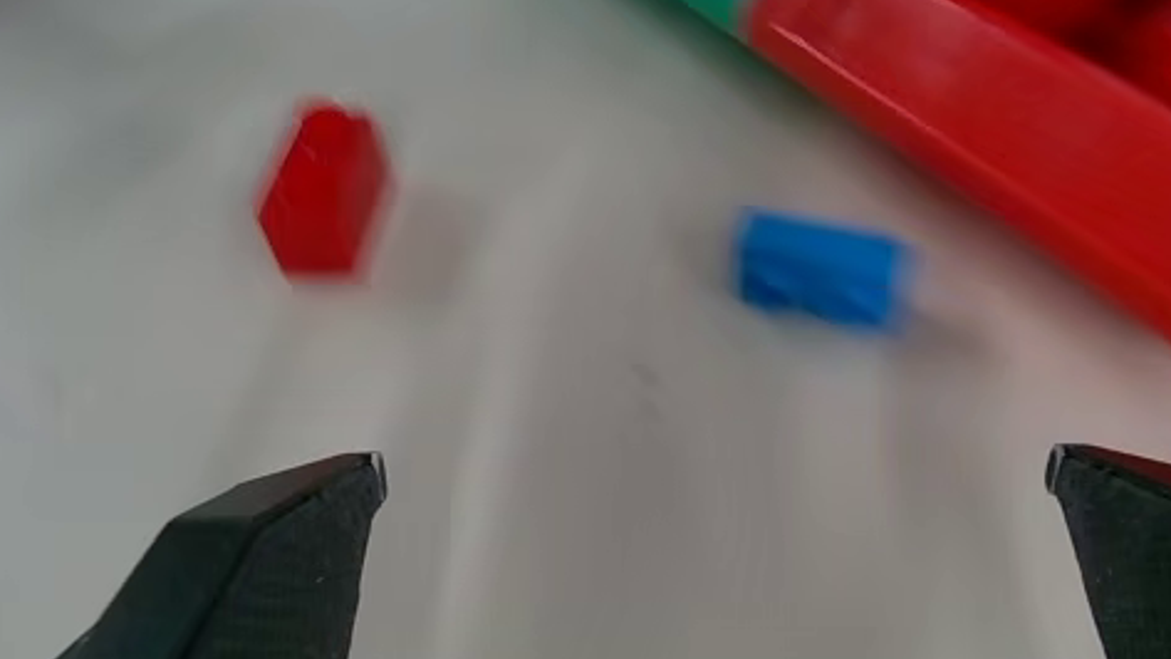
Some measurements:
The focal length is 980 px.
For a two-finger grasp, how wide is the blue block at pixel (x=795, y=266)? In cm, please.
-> 1.7 cm
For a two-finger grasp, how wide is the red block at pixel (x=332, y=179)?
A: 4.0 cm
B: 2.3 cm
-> B: 2.3 cm
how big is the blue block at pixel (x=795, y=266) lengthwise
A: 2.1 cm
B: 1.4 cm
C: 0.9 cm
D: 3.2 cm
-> D: 3.2 cm
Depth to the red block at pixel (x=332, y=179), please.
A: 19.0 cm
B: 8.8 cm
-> A: 19.0 cm
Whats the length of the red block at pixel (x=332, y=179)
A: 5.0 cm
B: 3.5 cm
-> B: 3.5 cm
